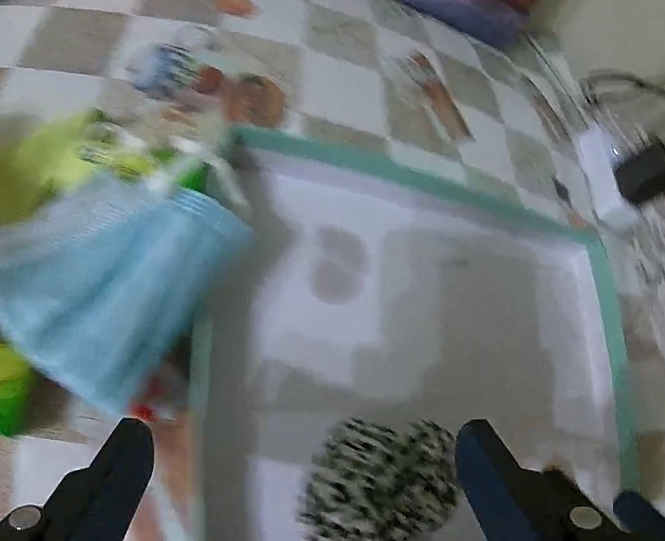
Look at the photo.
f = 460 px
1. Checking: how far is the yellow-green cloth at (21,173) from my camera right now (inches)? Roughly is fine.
7 inches.
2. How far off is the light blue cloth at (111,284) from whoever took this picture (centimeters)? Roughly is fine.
14 centimeters.
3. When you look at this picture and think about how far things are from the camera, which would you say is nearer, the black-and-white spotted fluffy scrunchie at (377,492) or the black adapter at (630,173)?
The black-and-white spotted fluffy scrunchie.
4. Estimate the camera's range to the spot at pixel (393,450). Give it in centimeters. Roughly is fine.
18 centimeters.
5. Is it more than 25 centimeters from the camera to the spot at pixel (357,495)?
No.
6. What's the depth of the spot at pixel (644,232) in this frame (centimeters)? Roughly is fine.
46 centimeters.
